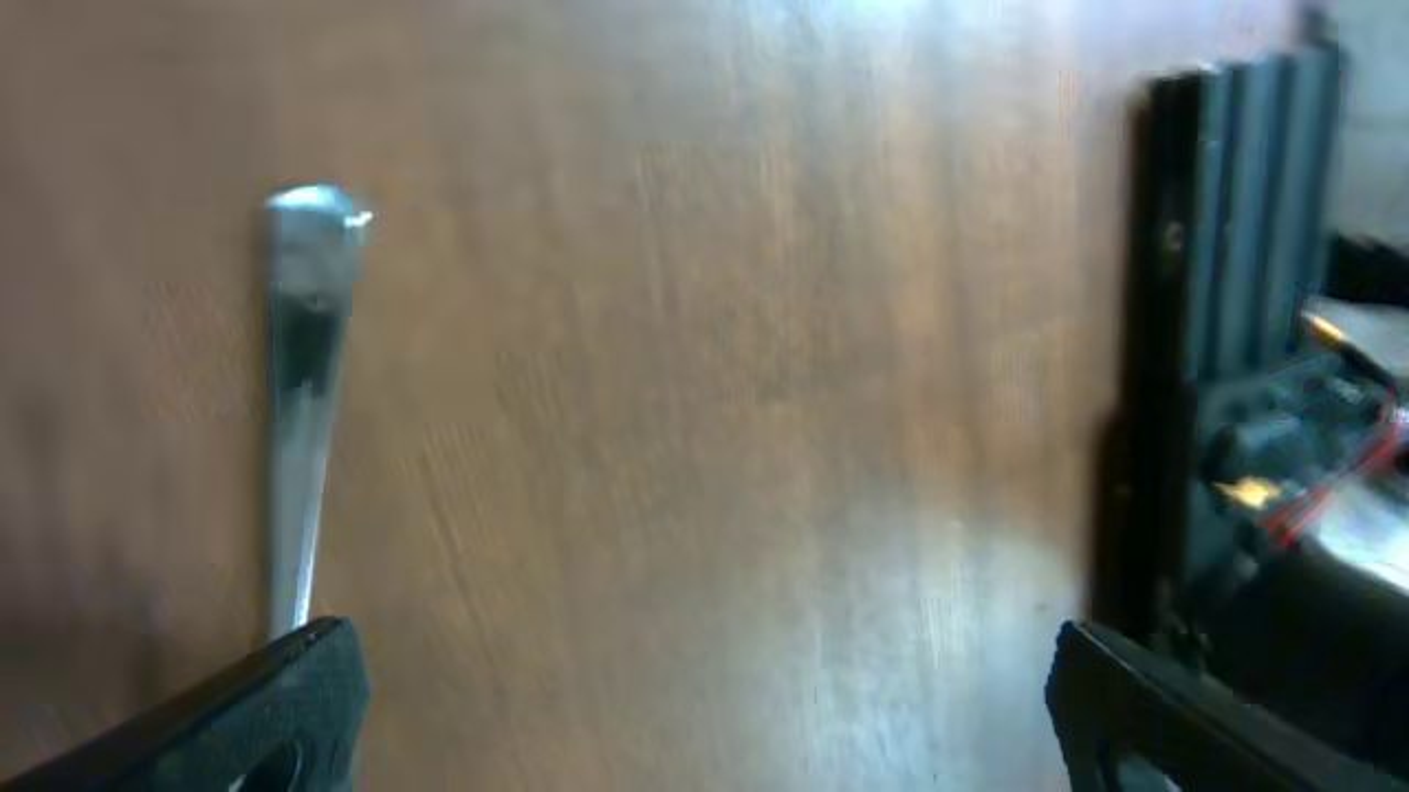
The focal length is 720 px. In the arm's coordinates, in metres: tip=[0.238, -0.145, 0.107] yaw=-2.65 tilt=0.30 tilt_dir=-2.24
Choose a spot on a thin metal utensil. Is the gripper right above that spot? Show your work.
Thin metal utensil: pixel (320, 221)
Spot straight below the gripper: (587, 395)
Error right in the image ≈ -0.062 m
Error up in the image ≈ 0.050 m
Image right, in the arm's axes = (cos(yaw), sin(yaw)) = (cos(-2.65), sin(-2.65)) = (-0.882, -0.472)
Image up, in the arm's axes = (-sin(yaw), cos(yaw)) = (0.472, -0.882)
Move = error right × image right + error up × image up = -0.062 × (-0.882, -0.472) + 0.050 × (0.472, -0.882) = (0.078, -0.015) m
Goal = tip + move = (0.238, -0.145) + (0.078, -0.015) = (0.316, -0.160) m
Length of the move = √(0.078² + (-0.015)²) = 0.079 m
Lined up (within 0.02 m)? 0.079 ≥ 0.02, so no
